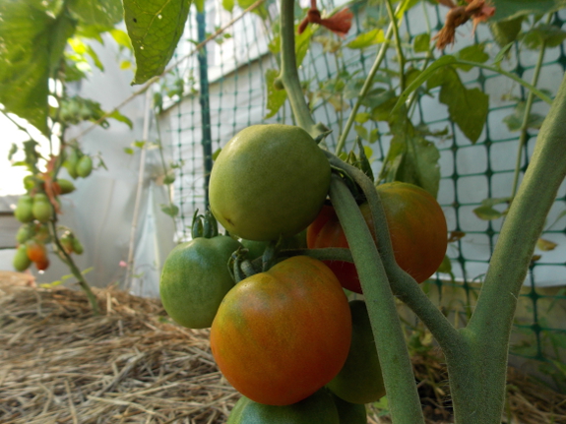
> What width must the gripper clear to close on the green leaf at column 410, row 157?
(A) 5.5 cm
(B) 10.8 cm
(A)
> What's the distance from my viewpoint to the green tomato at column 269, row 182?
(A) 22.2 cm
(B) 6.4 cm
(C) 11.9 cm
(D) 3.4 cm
(A)
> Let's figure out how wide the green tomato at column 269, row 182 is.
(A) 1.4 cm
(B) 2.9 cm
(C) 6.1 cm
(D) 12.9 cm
(C)
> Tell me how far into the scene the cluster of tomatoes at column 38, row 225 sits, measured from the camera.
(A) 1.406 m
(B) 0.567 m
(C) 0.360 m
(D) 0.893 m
(D)
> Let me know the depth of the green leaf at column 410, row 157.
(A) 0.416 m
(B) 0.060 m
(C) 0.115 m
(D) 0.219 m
(A)
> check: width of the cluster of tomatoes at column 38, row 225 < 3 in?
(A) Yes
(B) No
(B)
